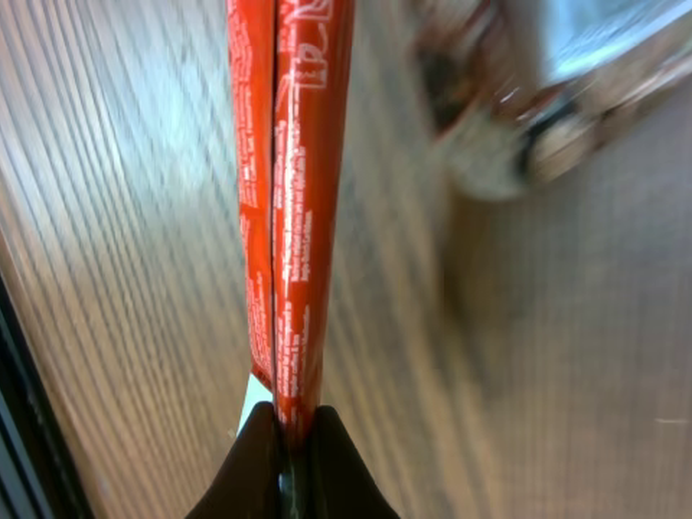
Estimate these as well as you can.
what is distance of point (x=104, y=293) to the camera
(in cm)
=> 18.0 centimeters
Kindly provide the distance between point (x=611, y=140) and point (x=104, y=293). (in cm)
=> 17.8 centimeters
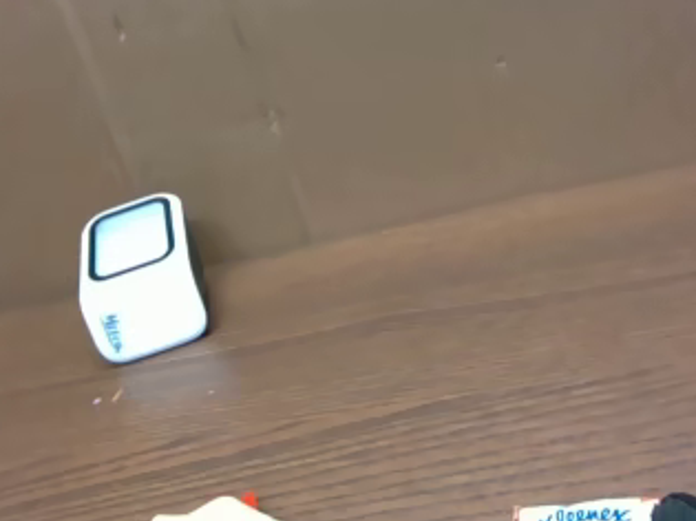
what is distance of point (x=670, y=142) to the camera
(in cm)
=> 56.9 centimeters
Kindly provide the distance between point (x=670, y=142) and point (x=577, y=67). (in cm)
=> 9.5 centimeters
